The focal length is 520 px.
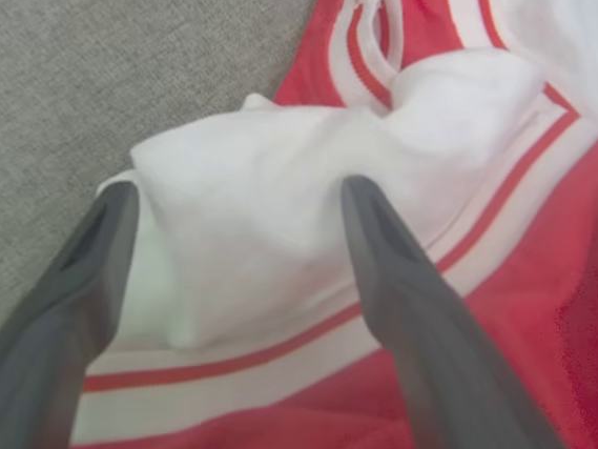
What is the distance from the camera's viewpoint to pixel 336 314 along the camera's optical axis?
0.421 ft

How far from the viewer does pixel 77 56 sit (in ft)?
0.46

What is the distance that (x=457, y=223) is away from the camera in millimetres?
132

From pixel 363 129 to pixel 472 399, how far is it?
6.1cm

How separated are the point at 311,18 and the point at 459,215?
0.252 feet

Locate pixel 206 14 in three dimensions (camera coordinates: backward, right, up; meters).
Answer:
(-0.152, -0.029, 0.065)

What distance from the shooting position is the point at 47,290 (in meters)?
0.08

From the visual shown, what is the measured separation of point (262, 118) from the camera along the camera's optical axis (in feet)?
0.37

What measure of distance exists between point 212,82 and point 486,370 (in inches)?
4.47

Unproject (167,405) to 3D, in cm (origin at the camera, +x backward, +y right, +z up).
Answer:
(-12.7, -3.2, -4.3)

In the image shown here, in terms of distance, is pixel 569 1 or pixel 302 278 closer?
pixel 302 278

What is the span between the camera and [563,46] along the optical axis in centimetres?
16.6

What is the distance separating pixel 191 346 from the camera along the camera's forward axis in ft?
0.40

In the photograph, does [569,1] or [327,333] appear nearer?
[327,333]

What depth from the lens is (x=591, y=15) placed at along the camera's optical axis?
181 mm

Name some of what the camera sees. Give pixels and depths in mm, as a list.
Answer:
- white sleeve (279,141): 110 mm

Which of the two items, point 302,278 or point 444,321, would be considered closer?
point 444,321

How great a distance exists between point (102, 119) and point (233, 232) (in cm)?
6.1
